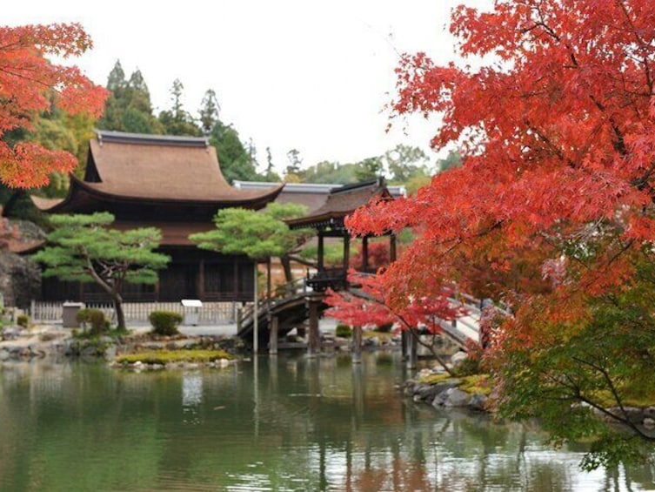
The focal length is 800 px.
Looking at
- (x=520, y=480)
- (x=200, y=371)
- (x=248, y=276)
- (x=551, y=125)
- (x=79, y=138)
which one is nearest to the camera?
(x=551, y=125)

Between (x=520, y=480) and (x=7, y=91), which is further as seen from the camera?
(x=520, y=480)

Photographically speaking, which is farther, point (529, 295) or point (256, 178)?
point (256, 178)

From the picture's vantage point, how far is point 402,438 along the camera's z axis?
12.4 meters

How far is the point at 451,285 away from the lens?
722 inches

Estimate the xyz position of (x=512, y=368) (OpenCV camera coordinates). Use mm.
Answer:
(1675, 1109, 7305)

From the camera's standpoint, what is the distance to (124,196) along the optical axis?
31332 mm

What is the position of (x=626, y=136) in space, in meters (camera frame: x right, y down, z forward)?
(1.88, -0.69, 5.10)

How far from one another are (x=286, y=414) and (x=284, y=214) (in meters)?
13.4

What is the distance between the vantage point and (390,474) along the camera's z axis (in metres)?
10.0

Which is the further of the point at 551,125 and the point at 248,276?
the point at 248,276

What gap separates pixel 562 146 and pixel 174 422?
938 cm

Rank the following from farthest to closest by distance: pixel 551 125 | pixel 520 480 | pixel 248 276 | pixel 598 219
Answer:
pixel 248 276 → pixel 520 480 → pixel 551 125 → pixel 598 219

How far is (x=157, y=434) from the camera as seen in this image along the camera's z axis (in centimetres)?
1270

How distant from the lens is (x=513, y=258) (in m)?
15.9

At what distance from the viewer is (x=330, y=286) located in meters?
24.7

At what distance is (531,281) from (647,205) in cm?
1095

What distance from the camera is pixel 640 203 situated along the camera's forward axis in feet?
15.7

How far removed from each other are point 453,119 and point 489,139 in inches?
15.0

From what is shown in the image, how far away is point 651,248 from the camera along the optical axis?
6.53m

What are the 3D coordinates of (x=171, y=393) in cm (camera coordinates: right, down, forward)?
(-346, 326, 1778)

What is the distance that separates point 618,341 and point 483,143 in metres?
1.93

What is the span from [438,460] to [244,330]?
17.8 m
